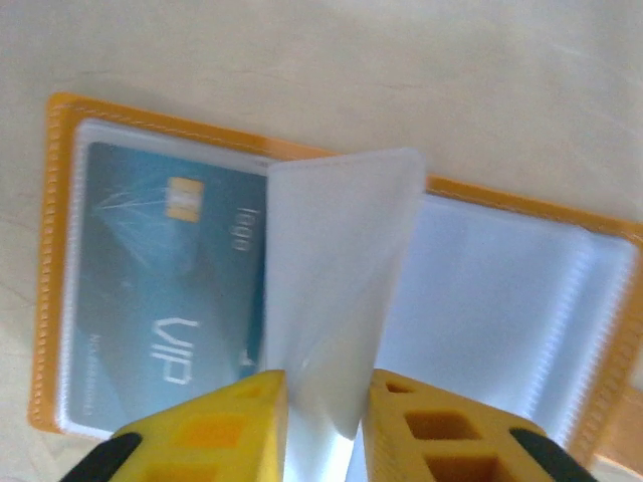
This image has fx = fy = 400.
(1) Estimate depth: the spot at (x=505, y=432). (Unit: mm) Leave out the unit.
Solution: 62
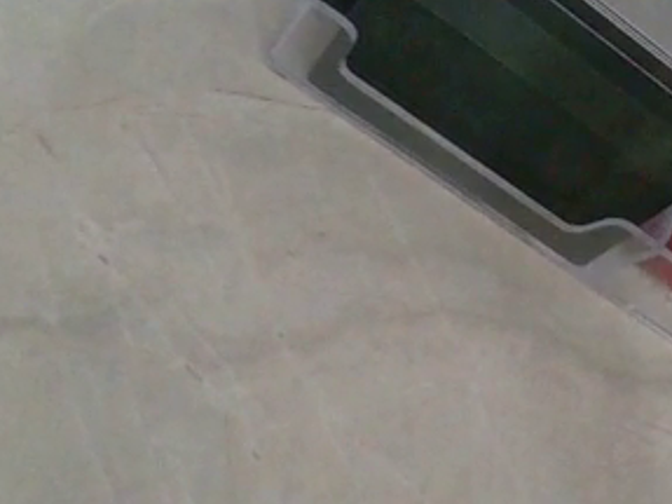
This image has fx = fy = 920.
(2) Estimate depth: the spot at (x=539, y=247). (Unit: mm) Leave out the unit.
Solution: 237
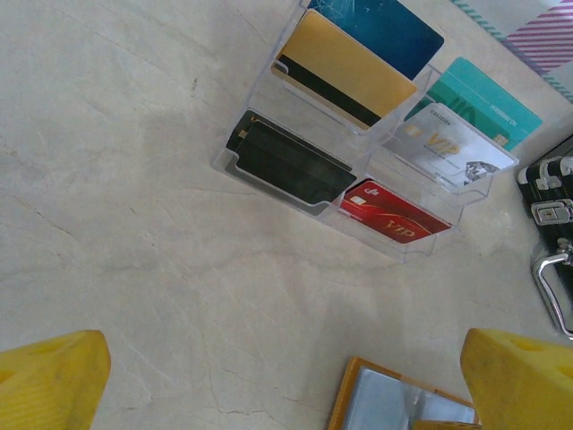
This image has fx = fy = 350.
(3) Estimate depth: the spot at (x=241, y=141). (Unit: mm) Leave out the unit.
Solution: 241
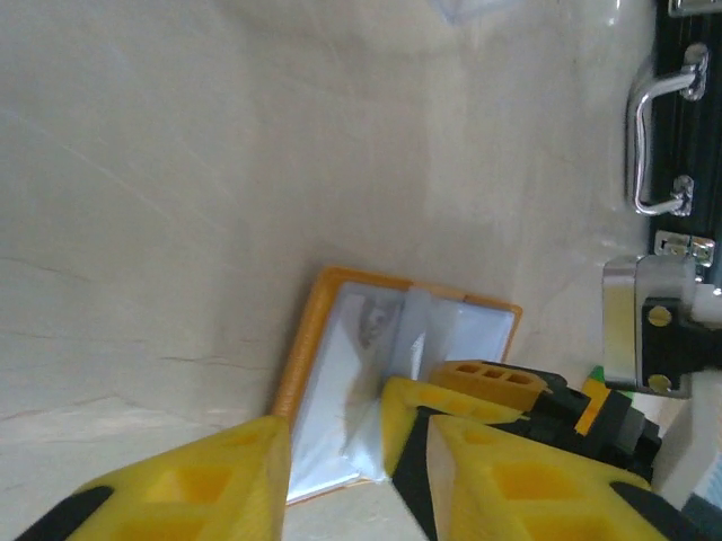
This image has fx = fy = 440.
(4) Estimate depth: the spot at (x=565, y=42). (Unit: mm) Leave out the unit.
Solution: 232
